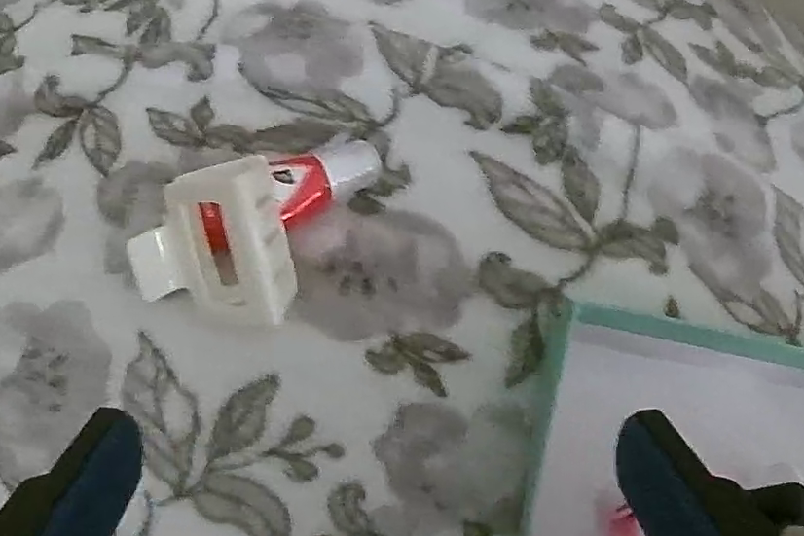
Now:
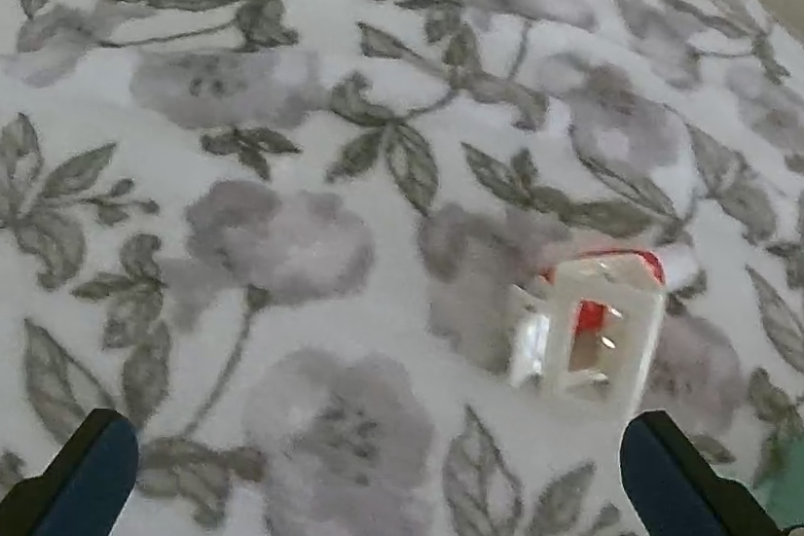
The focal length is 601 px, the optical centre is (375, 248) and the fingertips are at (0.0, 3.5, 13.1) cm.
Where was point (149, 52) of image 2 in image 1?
out of view
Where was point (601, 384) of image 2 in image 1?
[245, 288]
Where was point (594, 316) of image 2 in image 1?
[215, 218]
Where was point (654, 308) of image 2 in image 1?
[242, 192]
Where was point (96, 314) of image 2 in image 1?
out of view
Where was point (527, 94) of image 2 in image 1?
[196, 49]
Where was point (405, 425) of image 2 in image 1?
[87, 355]
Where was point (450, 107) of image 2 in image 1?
[130, 80]
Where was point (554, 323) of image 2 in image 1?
[168, 233]
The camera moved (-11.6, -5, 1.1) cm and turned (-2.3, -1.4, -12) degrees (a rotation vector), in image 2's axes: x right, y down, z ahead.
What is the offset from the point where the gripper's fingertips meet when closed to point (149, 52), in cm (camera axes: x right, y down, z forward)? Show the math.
In image 1: out of view, so can't triangulate
Estimated depth ≈ 21.7 cm
Right of the camera ≈ -9.0 cm
Down from the camera ≈ -7.8 cm
Offset = (right, down, depth) − fingertips = (-9.0, -7.8, 21.7) − (0.0, 3.5, 13.1) = (-9.0, -11.3, 8.6) cm
Between the fingers? no
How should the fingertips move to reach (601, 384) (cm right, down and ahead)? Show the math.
In image 1: (245, 288)
Lens distortion: significant, but it mostly cancels in the depth
With the camera's turn undone = (245, 288) rotated by (2.3, 1.4, 12) degrees = (257, 238)
Disparity in x = 257 − 601 = -344 px
Pixels from centre = 257 − 375 = -118 px
Depth = (focal length × move right − pixels from centre × move ahead) / disparity = (601 × (-11.6) − (-118) × 1.1) / (-344) = (-6971.6 − (-129.8)) / (-344) = -6841.8 / (-344) = 19.9 cm
Right of the camera ≈ 8.0 cm
Down from the camera ≈ 4.8 cm
Offset = (right, down, depth) − fingertips = (8.0, 4.8, 19.9) − (0.0, 3.5, 13.1) = (8.0, 1.3, 6.8) cm
Between the fingers? no
